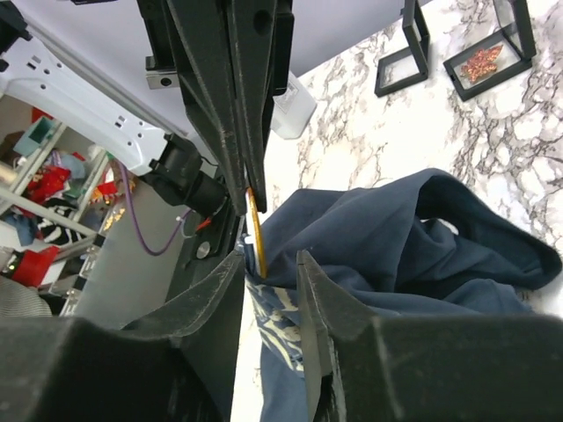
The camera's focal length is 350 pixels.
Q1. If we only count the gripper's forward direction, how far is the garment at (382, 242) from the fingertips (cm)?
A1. 2.6

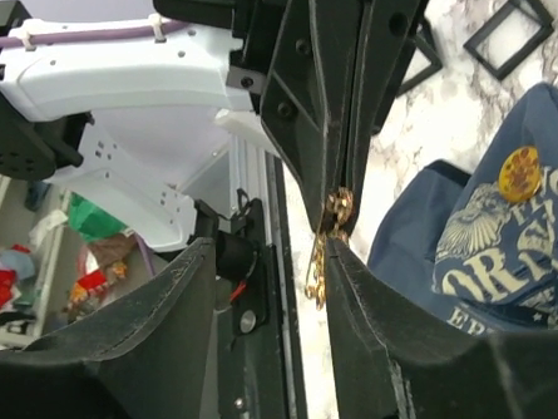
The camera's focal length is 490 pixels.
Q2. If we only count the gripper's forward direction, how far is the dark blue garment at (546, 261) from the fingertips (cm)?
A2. 9.3

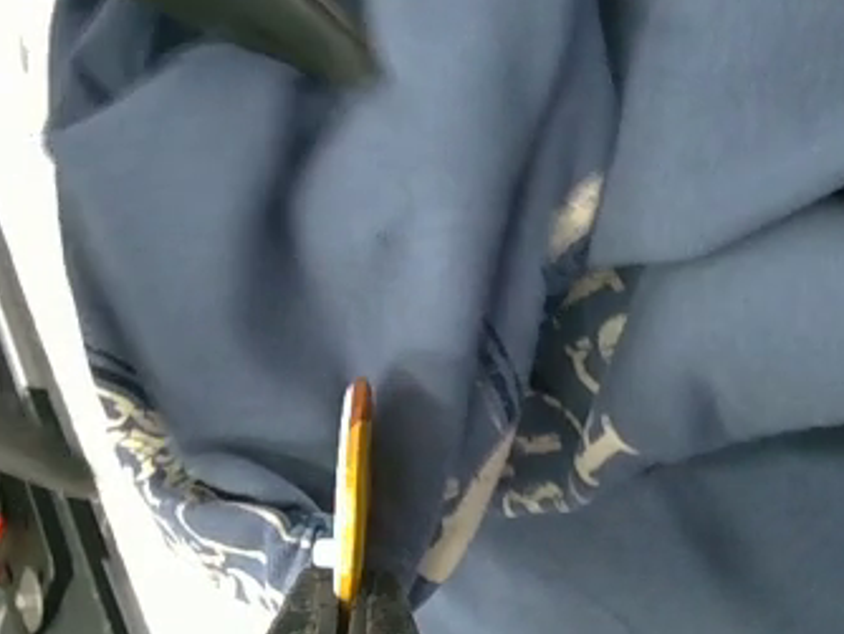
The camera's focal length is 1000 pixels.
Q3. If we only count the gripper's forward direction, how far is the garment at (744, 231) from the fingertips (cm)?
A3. 2.8

